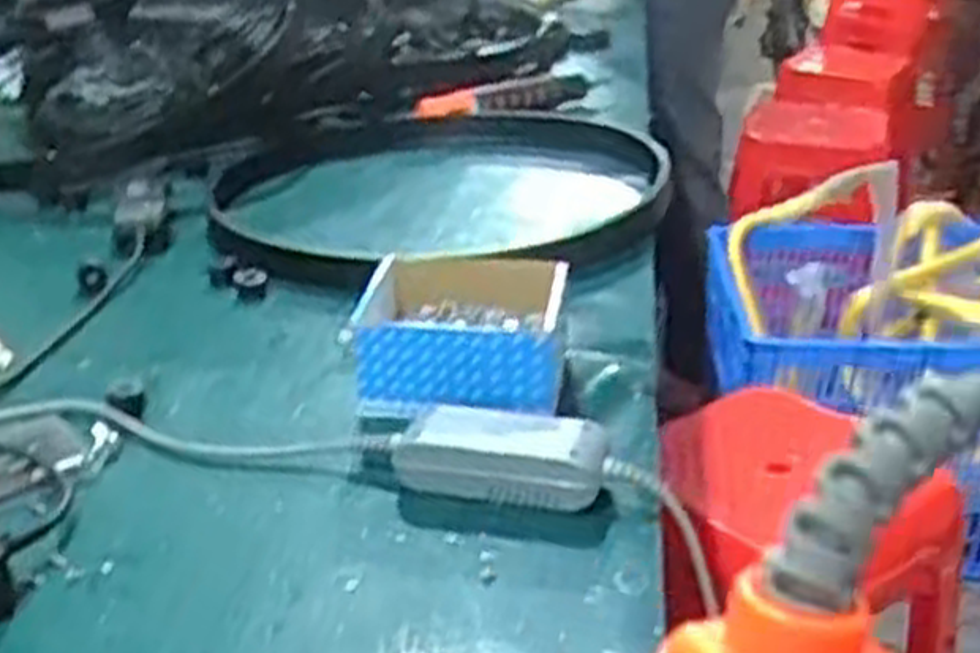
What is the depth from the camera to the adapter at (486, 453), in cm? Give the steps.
Opposite edges: (394, 442), (603, 470)
Physical size across the view ≈ 12.8 cm
Size in pixels = √((603 − 394)² + (470 − 442)²) = 211 px
Focal length ≈ 1230 px
Distance = focal length × physical size / size in pixels = 1230 × 12.8 / 211 = 74.6 cm
